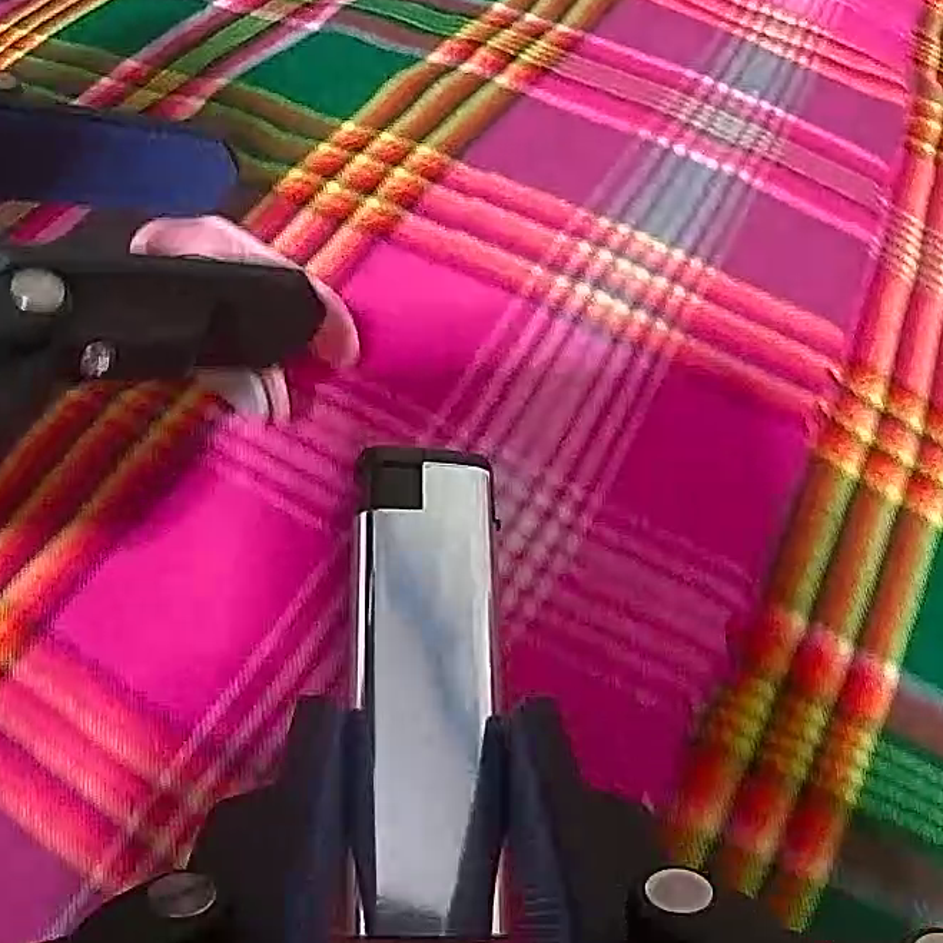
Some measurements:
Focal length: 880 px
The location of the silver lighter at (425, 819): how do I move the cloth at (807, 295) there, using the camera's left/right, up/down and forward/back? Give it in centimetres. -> left: 8.6cm, down: 8.9cm, back: 6.7cm
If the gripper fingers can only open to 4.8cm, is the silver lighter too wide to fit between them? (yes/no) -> no
